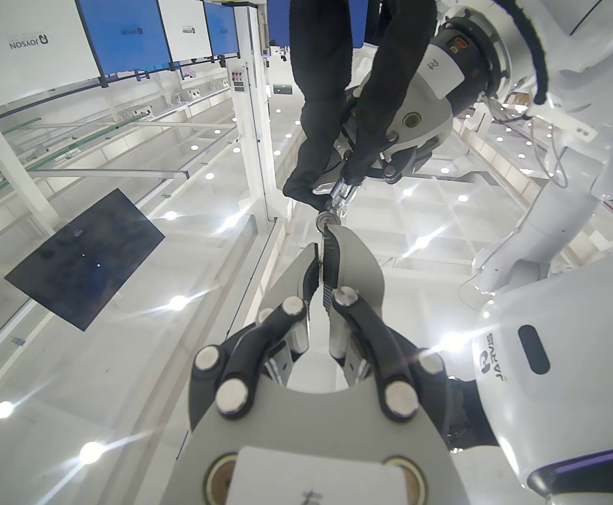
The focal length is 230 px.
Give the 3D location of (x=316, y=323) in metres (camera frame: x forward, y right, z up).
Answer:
(3.482, 0.033, -1.267)

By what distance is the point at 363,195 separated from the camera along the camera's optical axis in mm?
5506

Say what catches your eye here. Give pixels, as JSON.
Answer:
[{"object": "thin flat metal key", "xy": [321, 271]}]

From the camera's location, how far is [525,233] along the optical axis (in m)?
0.417

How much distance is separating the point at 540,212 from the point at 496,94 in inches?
13.02

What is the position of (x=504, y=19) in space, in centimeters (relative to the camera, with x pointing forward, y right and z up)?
(15.2, 13.8, 16.3)

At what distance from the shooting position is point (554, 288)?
289 mm

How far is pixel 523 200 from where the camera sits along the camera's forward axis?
4.886m

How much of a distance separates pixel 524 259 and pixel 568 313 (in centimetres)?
21.9

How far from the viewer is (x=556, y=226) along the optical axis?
1.227 ft

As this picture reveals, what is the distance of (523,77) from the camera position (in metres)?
0.179

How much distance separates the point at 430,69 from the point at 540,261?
0.461 meters

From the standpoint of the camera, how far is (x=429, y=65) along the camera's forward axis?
15.9 cm

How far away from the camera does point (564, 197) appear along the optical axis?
34.7 cm

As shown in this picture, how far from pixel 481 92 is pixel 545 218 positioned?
0.346 metres
